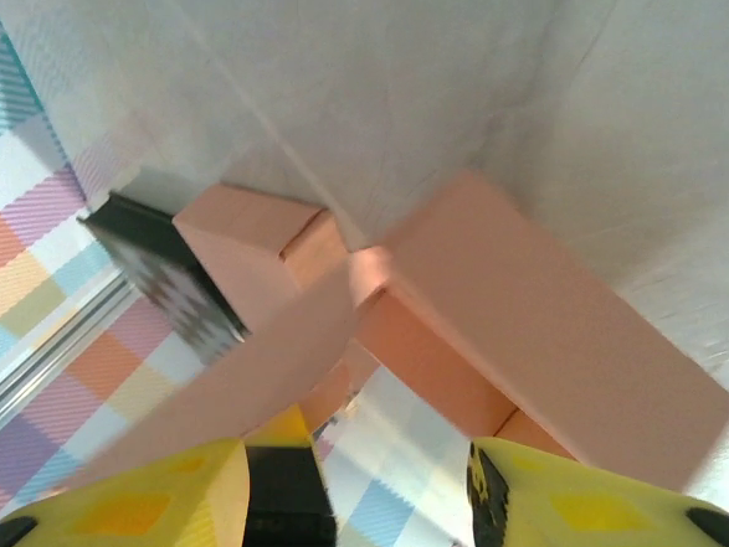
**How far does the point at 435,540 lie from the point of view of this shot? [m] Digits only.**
0.825

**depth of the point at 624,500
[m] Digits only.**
0.067

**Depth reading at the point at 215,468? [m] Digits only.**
0.076

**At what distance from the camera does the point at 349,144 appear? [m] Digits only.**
0.230

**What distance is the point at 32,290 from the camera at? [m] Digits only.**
0.647

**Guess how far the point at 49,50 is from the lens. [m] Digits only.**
0.336

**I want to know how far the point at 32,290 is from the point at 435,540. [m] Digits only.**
0.740

